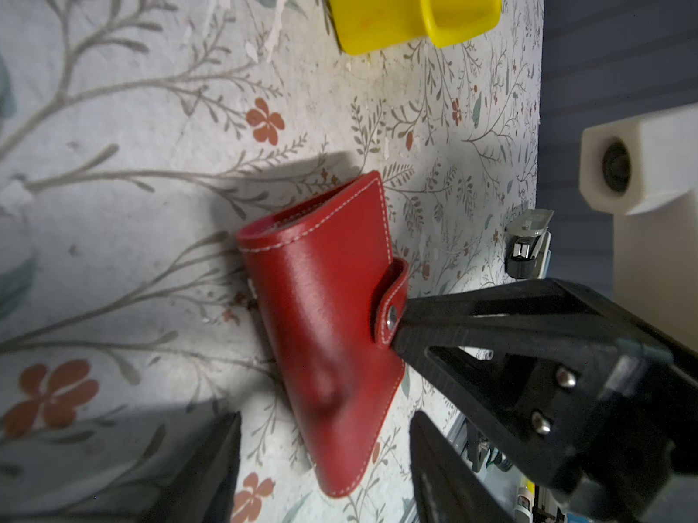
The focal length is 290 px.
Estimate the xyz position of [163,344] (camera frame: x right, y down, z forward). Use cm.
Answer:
(-5.0, 2.1, 7.5)

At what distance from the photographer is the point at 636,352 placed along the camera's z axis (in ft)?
0.35

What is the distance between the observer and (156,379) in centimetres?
7.5

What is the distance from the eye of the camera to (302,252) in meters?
0.08

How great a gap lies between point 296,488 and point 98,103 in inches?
5.50

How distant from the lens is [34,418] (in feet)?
0.18

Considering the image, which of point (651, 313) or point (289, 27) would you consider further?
point (651, 313)

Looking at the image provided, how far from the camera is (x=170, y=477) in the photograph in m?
0.08

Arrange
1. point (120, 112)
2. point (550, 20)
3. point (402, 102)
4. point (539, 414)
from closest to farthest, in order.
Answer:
point (120, 112) < point (539, 414) < point (402, 102) < point (550, 20)

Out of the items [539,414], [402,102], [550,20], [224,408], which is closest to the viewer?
[224,408]

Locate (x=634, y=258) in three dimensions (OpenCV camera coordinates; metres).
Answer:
(0.118, -0.001, 0.133)

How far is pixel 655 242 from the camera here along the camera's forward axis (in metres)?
0.12

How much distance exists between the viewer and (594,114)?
1.644 ft

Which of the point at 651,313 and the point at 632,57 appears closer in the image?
the point at 651,313

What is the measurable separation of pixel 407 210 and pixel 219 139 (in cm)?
11.9

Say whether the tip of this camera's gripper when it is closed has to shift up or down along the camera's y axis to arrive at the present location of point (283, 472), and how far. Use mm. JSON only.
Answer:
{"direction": "down", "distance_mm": 27}

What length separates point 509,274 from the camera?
38.8 centimetres

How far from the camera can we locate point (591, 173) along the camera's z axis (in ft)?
0.43

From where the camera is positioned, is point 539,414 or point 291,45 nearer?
point 291,45

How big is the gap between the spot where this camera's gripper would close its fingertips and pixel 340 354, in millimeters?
23

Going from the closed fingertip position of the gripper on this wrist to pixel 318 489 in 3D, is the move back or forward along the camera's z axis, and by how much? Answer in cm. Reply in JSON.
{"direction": "forward", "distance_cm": 3.8}

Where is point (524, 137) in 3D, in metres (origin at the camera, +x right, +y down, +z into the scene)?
(0.236, -0.159, 0.423)

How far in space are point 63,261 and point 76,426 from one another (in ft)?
0.12

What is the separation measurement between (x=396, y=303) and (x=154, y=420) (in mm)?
92

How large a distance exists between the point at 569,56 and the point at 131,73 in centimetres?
64.8

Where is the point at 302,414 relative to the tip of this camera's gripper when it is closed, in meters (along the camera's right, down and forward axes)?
(-0.007, -0.002, 0.007)

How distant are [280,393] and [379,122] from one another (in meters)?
0.12
